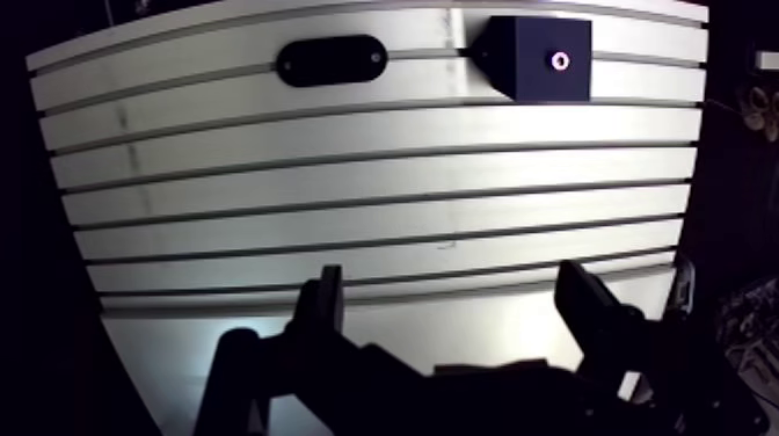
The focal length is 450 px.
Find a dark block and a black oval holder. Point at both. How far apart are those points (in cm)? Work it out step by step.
Dark block: at (540, 59), depth ≈ 33.9 cm
Black oval holder: at (332, 60), depth ≈ 38.9 cm
Difference across the image ≈ 18.0 cm
Depth difference = 38.9 - 33.9 = 5.0 cm
Distance = √(difference across the image² + depth difference²) = √(18.0² + 5.0²) = 18.7 cm
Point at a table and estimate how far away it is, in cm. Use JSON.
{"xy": [383, 174], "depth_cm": 45.6}
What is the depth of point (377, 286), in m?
0.519
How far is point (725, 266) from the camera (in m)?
1.721
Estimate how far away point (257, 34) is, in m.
0.388
